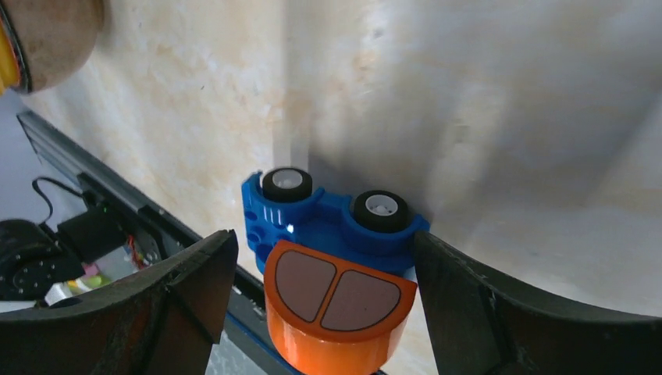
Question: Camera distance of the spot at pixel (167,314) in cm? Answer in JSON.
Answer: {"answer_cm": 8.5}

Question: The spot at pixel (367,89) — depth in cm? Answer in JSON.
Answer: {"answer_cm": 14.6}

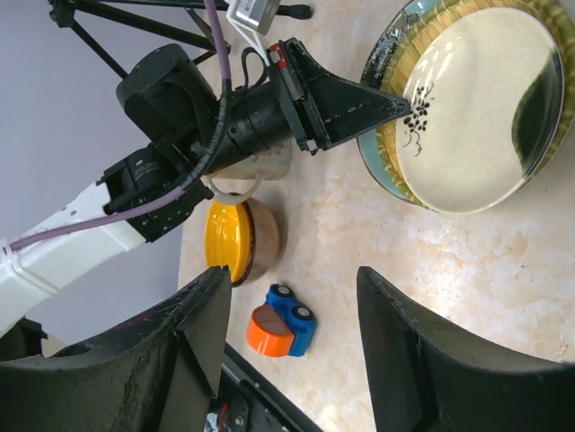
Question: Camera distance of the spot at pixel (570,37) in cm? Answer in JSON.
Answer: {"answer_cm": 23.5}

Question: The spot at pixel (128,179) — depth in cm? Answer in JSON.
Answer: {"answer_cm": 36.4}

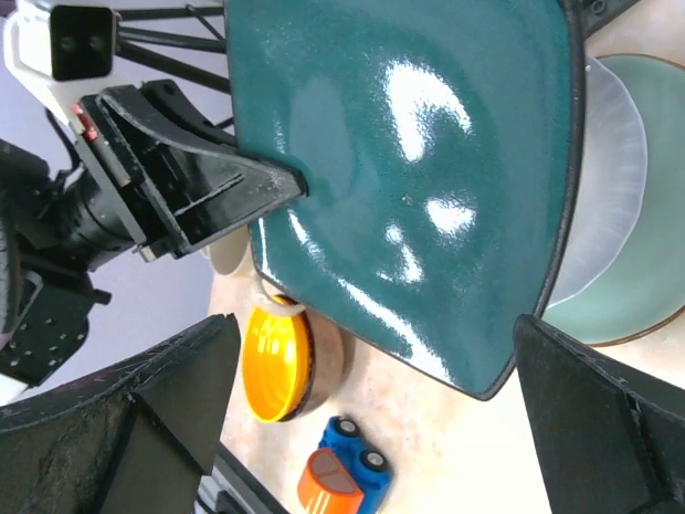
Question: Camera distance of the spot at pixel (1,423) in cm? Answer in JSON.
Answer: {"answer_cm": 7.2}

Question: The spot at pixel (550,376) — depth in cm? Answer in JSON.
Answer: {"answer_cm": 11.2}

